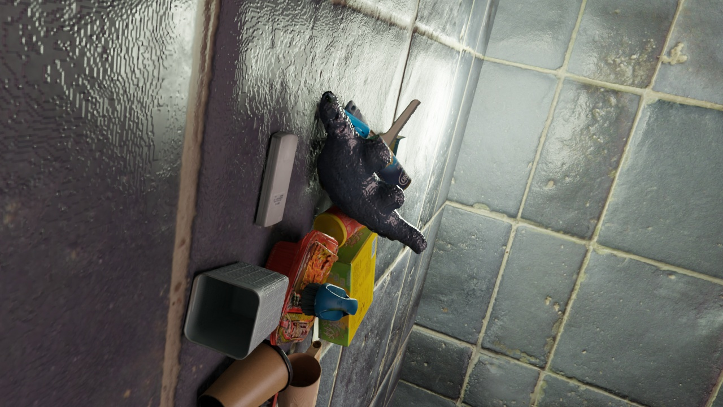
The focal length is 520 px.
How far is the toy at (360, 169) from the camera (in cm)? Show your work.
Edge pixels: (329, 91), (388, 239)
True span across the view: about 27.4 cm
Span in pixels = sqrt((388 - 329)^2 + (239 - 91)^2) = 159 px
Depth = focal length * true span / span in pixels = 520 * 27.4 / 159 = 89.6 cm
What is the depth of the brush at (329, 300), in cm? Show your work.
Edge pixels: (301, 294), (357, 308)
True span across the view: about 9.1 cm
Span in pixels = sqrt((357 - 301)^2 + (308 - 294)^2) = 58 px
Depth = focal length * true span / span in pixels = 520 * 9.1 / 58 = 81.6 cm
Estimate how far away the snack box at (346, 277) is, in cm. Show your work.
Edge pixels: (363, 226), (340, 345)
True span across the view: about 24.6 cm
Span in pixels = sqrt((363 - 340)^2 + (345 - 226)^2) = 121 px
Depth = focal length * true span / span in pixels = 520 * 24.6 / 121 = 105.7 cm
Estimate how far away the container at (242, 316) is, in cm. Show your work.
Edge pixels: (246, 263), (224, 354)
True span across the view: about 12.2 cm
Span in pixels = sqrt((246 - 224)^2 + (354 - 263)^2) = 94 px
Depth = focal length * true span / span in pixels = 520 * 12.2 / 94 = 67.5 cm
